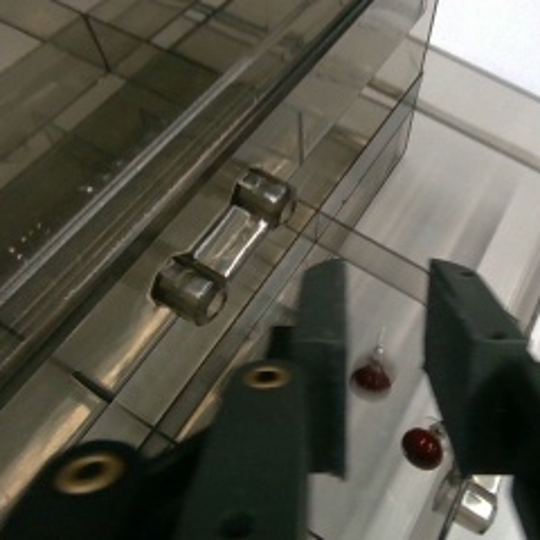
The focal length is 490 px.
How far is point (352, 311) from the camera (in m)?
0.190
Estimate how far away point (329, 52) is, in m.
0.111
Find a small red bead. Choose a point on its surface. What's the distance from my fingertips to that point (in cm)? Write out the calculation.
Where the fingertips would meet: at (386, 302), depth ≈ 11.4 cm
Small red bead: at (421, 444), depth ≈ 11.2 cm
Ahead = object depth − fingertip depth = 11.2 − 11.4 = -0.2 cm
Right of the fingertips ≈ 0.8 cm
Down from the fingertips ≈ 3.3 cm
Distance = √(ahead² + right² + down²) = √((-0.2)² + 0.8² + 3.3²) = 3.4 cm
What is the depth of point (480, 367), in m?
0.075
